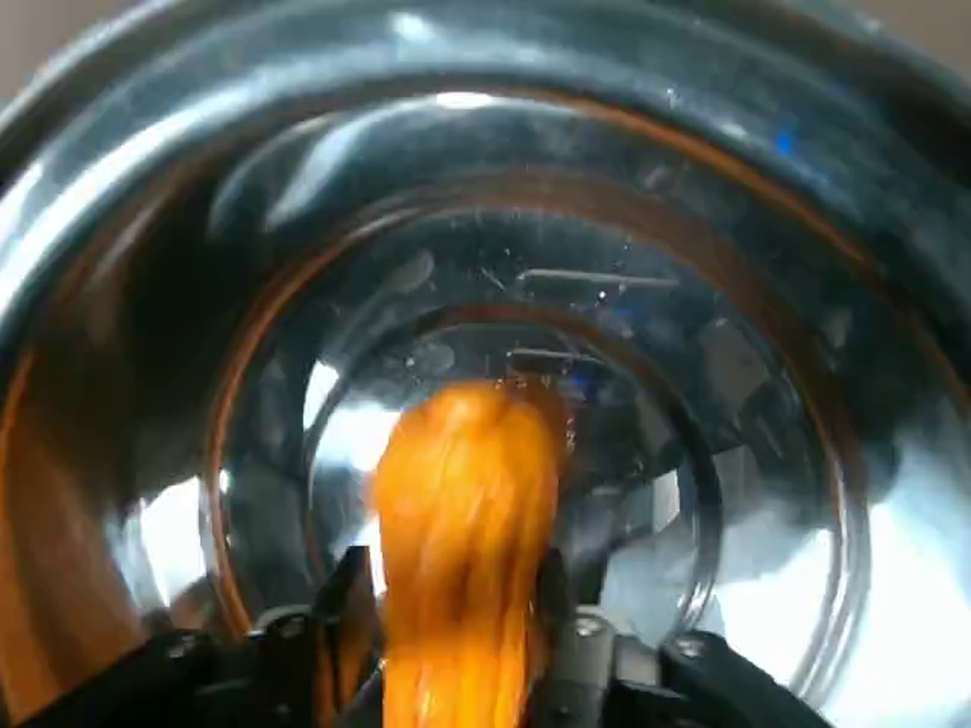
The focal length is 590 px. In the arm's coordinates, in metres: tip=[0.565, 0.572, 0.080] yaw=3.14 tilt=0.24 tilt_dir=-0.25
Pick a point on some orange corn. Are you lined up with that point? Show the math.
Orange corn: at (455, 501)
Where the gripper would land: (455, 572)
Offset right in the picture ≈ 0.007 m
Offset up in the picture ≈ 0.027 m
Picture right, in the arm's axes = (cos(yaw), sin(yaw)) = (cos(3.14), sin(3.14)) = (-1.000, 0.002)
Picture up, in the arm's axes = (-sin(yaw), cos(yaw)) = (-0.002, -1.000)
Move = offset right * picture right + offset up * picture up = 0.007 * (-1.000, 0.002) + 0.027 * (-0.002, -1.000) = (-0.007, -0.027) m
Goal = tip + move = (0.565, 0.572) + (-0.007, -0.027) = (0.558, 0.545) m
Distance to move = sqrt((-0.007)^2 + (-0.027)^2) = 0.028 m
Lined up (within 0.02 m)? 0.028 >= 0.02, so no
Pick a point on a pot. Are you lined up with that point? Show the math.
Pot: at (729, 229)
Where the gripper would land: (455, 572)
Offset right in the picture ≈ 0.073 m
Offset up in the picture ≈ 0.093 m
Picture right, in the arm's axes = (cos(yaw), sin(yaw)) = (cos(3.14), sin(3.14)) = (-1.000, 0.002)
Picture up, in the arm's axes = (-sin(yaw), cos(yaw)) = (-0.002, -1.000)
Move = offset right * picture right + offset up * picture up = 0.073 * (-1.000, 0.002) + 0.093 * (-0.002, -1.000) = (-0.073, -0.093) m
Goal = tip + move = (0.565, 0.572) + (-0.073, -0.093) = (0.492, 0.479) m
Distance to move = sqrt((-0.073)^2 + (-0.093)^2) = 0.118 m
Lined up (within 0.02 m)? 0.118 >= 0.02, so no
